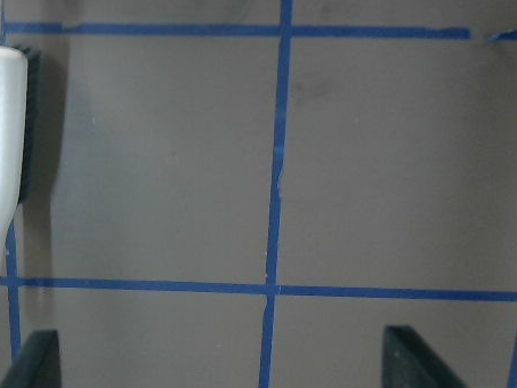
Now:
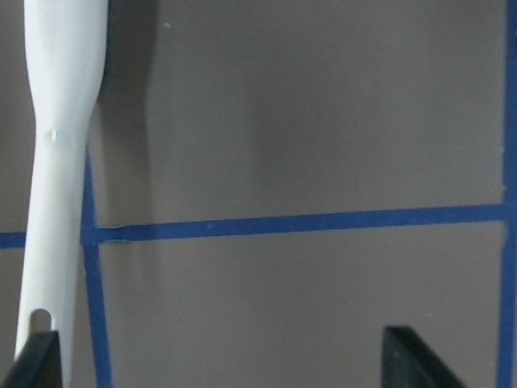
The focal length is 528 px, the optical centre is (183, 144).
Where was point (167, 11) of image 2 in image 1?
[65, 155]
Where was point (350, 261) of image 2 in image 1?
[172, 310]
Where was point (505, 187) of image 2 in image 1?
[267, 275]
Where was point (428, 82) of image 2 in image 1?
[223, 211]
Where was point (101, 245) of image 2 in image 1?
[19, 288]
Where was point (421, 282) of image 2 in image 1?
[215, 326]
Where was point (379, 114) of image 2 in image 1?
[192, 226]
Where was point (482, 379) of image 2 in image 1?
[250, 386]
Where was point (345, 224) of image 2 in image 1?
[169, 288]
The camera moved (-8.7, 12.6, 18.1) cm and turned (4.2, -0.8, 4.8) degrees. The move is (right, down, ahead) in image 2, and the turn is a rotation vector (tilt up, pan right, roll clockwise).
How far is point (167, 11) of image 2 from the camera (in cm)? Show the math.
Match in image 1: (65, 155)
Lens distortion: small
Without the rotation = (65, 155) rotated by (-4.2, 0.8, -4.8) degrees = (75, 203)
Shift in y = 203 - 11 = 192 px
Pixels from centre = 203 - 144 = 59 px
Depth = (focal length * move down - pixels from centre * move ahead) / shift = (528 * 12.6 - 59 * 18.1) / 192 = (6652.8 - 1067.9) / 192 = 5584.9 / 192 = 29.1 cm
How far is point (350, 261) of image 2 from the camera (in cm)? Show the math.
Match in image 1: (172, 310)
Lens distortion: small
Without the rotation = (172, 310) rotated by (-4.2, 0.8, -4.8) degrees = (195, 354)
Shift in x = 195 - 350 = -155 px
Pixels from centre = 195 - 183 = 12 px
Depth = (focal length * move right - pixels from centre * move ahead) / shift = (528 * (-8.7) - 12 * 18.1) / (-155) = (-4593.6 - 217.2) / (-155) = -4810.8 / (-155) = 31.0 cm
